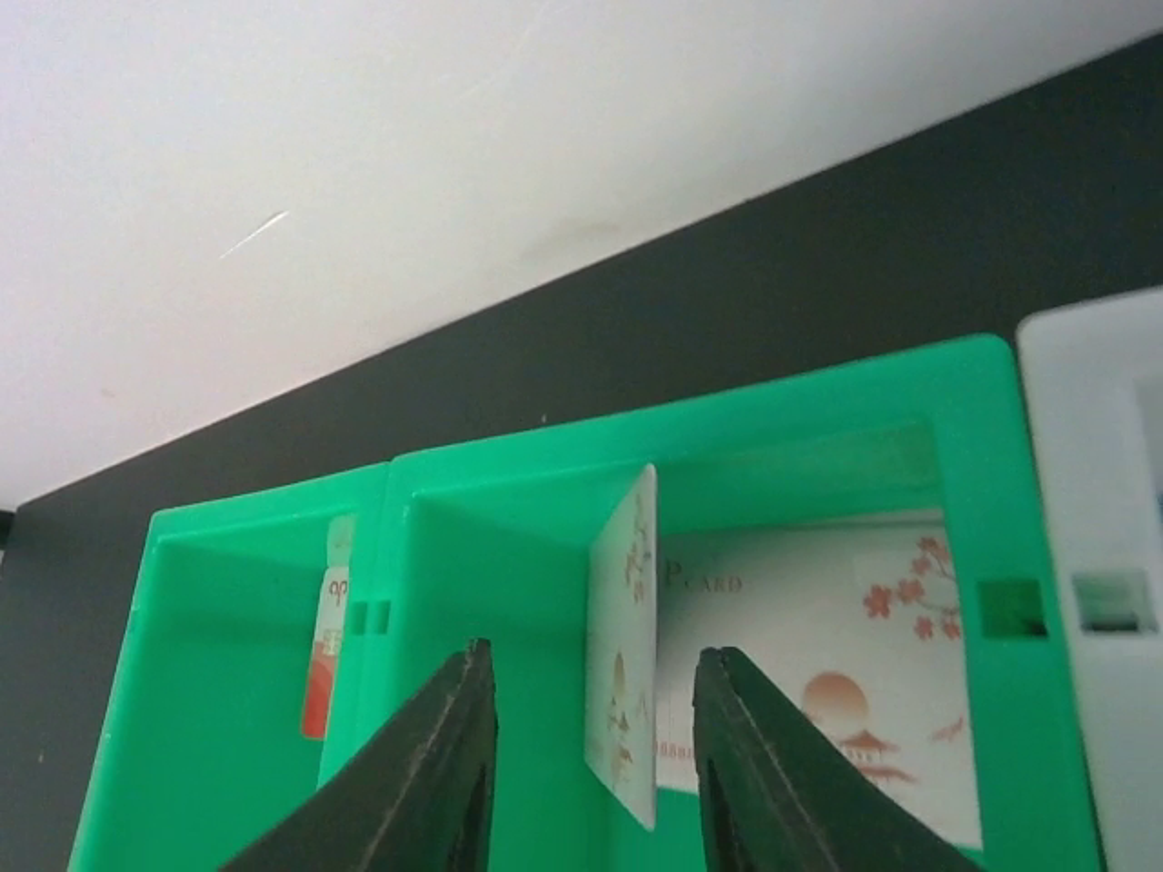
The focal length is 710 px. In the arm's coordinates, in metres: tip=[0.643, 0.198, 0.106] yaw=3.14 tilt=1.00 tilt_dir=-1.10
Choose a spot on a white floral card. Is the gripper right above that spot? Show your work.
White floral card: at (622, 656)
Spot straight below the gripper: (672, 693)
Error right in the image ≈ -0.017 m
Error up in the image ≈ 0.007 m
Image right, in the arm's axes = (cos(yaw), sin(yaw)) = (cos(3.14), sin(3.14)) = (-1.000, 0.002)
Image up, in the arm's axes = (-sin(yaw), cos(yaw)) = (-0.002, -1.000)
Move = error right × image right + error up × image up = -0.017 × (-1.000, 0.002) + 0.007 × (-0.002, -1.000) = (0.017, -0.007) m
Target = tip + move = (0.643, 0.198) + (0.017, -0.007) = (0.660, 0.191) m
Distance to move = √(0.017² + (-0.007)²) = 0.018 m
Lined up (within 0.02 m)? 0.018 < 0.02, so yes
